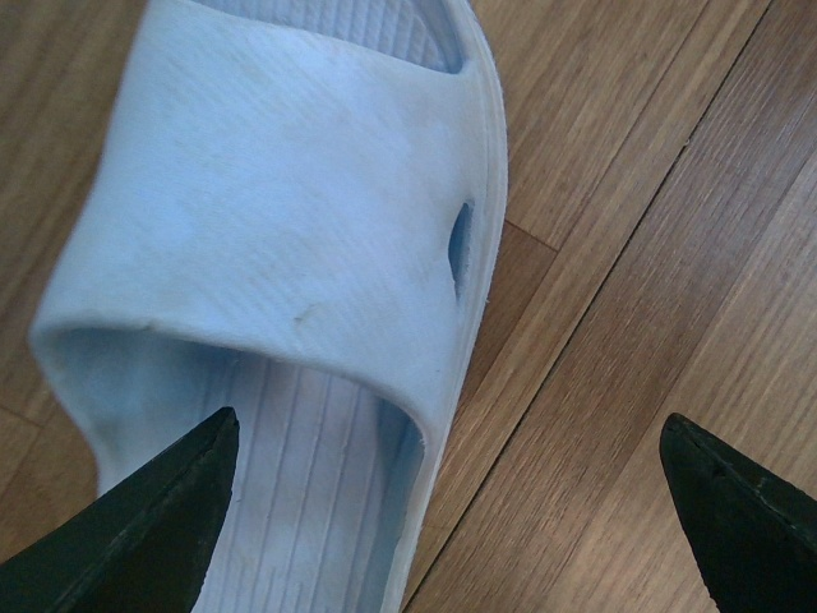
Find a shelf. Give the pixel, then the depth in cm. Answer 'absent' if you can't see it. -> absent
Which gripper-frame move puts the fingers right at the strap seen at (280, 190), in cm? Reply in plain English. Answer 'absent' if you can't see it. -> The move that takes the tool tip to the strap seen at (280, 190), in its own frame, is 3.0 cm to the left, 4.4 cm up and 1.1 cm forward.
